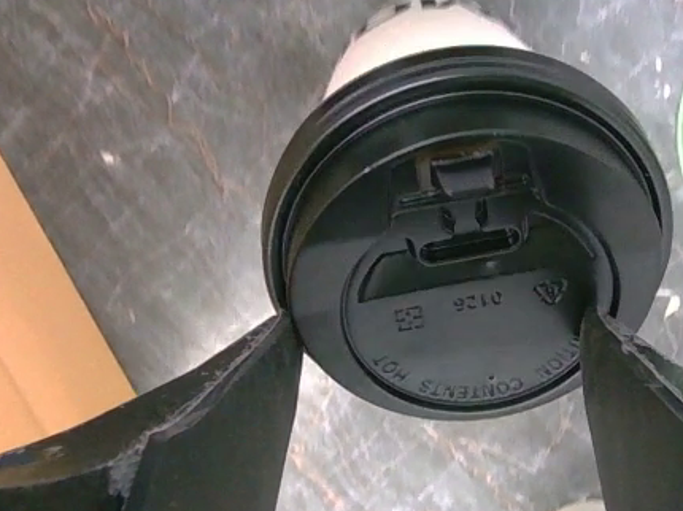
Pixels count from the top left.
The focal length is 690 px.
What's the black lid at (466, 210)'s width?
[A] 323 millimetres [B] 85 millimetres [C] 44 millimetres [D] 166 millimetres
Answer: [B]
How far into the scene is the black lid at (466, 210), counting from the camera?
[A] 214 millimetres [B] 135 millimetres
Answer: [B]
